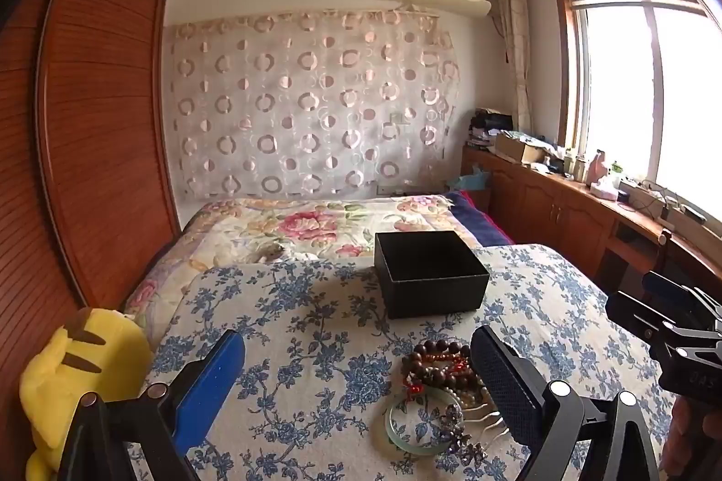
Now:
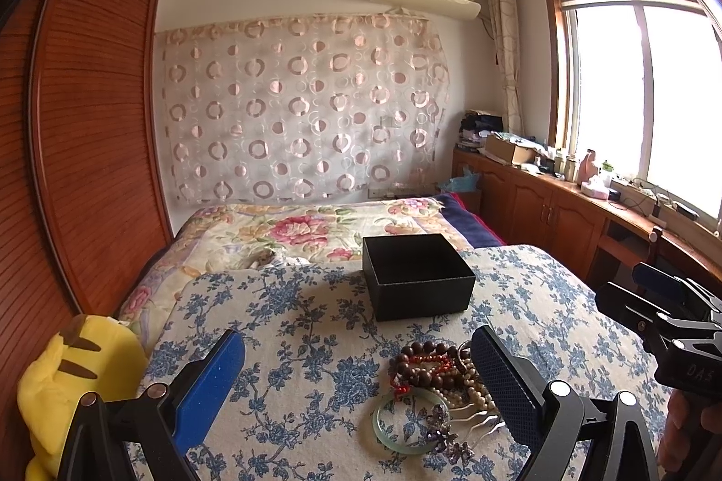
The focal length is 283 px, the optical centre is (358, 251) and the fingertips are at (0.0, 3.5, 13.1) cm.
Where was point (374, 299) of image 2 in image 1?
[387, 296]
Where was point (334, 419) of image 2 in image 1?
[345, 419]
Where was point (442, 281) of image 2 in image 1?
[456, 278]
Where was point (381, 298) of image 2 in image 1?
[394, 295]
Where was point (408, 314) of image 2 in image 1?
[421, 312]
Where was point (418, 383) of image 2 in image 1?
[432, 383]
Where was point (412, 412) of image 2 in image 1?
[424, 412]
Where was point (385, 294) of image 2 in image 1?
[398, 291]
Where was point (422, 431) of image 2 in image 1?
[434, 431]
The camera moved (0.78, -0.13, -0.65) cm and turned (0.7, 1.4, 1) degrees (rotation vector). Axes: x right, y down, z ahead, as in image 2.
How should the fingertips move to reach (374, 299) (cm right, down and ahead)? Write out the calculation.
Match in image 1: (387, 296)
Lens distortion: small
Corrected for the turn = (387, 296) rotated by (-0.7, -1.4, -1) degrees = (381, 299)
Shift in x = 381 - 374 = 7 px, too small to triangulate
Depth by eye: about 35.0 cm
Right of the camera = (x - centre x) * depth / focal length = (374 - 358) * 35.0 / 283 = 2.0 cm
Down from the camera = (y - centre y) * depth / focal length = (299 - 251) * 35.0 / 283 = 5.9 cm
Offset = (right, down, depth) - fingertips = (2.0, 5.9, 35.0) - (0.0, 3.5, 13.1) = (2.0, 2.4, 21.9) cm
If I closed now, would that point be between the fingertips? no
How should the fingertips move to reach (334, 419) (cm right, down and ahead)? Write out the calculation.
Match in image 1: (345, 419)
Lens distortion: too large to triangulate
Depth by eye: about 22.4 cm
Right of the camera: about -2.2 cm
Down from the camera: about 15.4 cm
Offset = (right, down, depth) - fingertips = (-2.2, 15.4, 22.4) - (0.0, 3.5, 13.1) = (-2.2, 11.9, 9.3) cm
If I closed now, would that point be between the fingertips? no
